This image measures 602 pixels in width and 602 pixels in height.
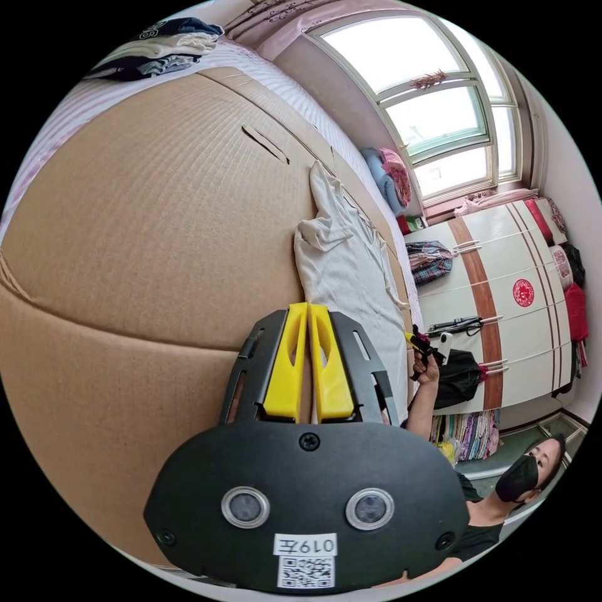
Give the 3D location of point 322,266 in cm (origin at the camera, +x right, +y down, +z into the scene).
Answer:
(3.9, -7.8, 34.6)

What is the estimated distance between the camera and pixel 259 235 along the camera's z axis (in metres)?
0.245

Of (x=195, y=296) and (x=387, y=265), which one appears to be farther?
(x=387, y=265)

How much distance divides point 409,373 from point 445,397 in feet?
6.510

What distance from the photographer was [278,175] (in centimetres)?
31.4

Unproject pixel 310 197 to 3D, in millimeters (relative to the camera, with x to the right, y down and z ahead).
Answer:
(18, -272, 396)

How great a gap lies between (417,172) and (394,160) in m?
1.513

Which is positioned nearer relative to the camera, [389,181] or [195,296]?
[195,296]

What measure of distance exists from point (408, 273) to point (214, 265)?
6.598ft

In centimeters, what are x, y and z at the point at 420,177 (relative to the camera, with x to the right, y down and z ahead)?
(226.5, -247.7, 241.1)

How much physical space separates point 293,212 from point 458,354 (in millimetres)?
2860

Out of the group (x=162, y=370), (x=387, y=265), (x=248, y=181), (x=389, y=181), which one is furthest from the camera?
(x=389, y=181)

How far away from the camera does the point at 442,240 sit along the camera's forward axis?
250.2 cm

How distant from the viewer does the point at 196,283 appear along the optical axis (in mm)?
164

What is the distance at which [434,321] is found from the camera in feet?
8.000

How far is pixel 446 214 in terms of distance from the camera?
2684mm

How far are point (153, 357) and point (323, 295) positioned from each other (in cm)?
27.6

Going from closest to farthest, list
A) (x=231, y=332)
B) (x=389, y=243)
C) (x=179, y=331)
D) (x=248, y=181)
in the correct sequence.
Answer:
(x=179, y=331), (x=231, y=332), (x=248, y=181), (x=389, y=243)

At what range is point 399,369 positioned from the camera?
2.214 ft

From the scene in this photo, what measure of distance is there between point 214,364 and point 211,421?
2.35 inches

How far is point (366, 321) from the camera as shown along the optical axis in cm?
46.7

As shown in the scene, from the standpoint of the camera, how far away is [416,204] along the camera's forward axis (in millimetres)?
2675

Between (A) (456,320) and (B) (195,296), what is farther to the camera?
(A) (456,320)
